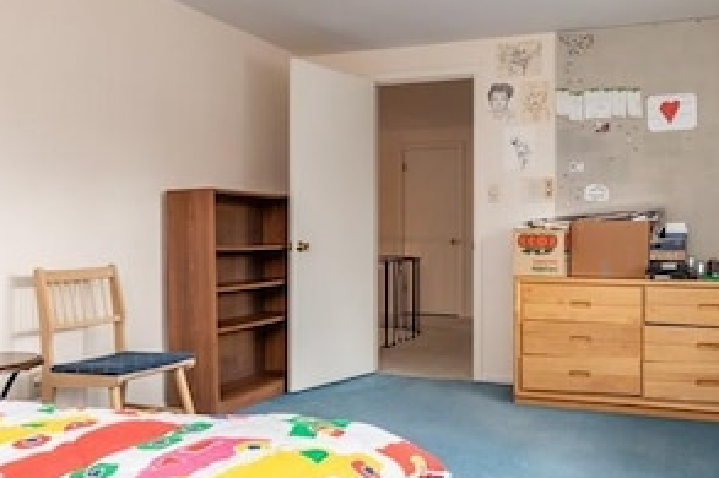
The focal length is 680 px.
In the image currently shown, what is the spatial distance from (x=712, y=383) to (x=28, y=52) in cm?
353

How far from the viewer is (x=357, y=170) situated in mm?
4524

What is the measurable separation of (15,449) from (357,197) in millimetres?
3303

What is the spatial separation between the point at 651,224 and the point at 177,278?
2.61 meters

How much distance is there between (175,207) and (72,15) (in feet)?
3.43

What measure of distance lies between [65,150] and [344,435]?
2.36 m

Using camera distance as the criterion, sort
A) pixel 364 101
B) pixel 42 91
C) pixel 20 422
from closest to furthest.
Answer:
1. pixel 20 422
2. pixel 42 91
3. pixel 364 101

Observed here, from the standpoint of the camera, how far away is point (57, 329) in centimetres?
299

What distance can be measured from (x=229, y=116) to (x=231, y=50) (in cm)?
40

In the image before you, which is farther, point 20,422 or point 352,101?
point 352,101

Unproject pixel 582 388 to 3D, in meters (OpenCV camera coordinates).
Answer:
(1.23, 0.82, 3.62)

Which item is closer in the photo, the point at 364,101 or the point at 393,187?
the point at 364,101

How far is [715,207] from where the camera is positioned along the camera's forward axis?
145 inches

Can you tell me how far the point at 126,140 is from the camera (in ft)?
11.7

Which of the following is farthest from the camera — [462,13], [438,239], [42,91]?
[438,239]

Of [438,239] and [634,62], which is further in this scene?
[438,239]

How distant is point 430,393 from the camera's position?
4.06 metres

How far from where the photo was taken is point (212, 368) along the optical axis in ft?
12.0

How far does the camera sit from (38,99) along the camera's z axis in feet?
10.2

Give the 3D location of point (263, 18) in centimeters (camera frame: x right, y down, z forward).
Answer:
(-53, -129, 405)

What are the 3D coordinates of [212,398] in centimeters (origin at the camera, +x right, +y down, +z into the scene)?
(-73, 82, 368)

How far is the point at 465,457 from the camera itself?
116 inches

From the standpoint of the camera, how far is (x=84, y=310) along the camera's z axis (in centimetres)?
331
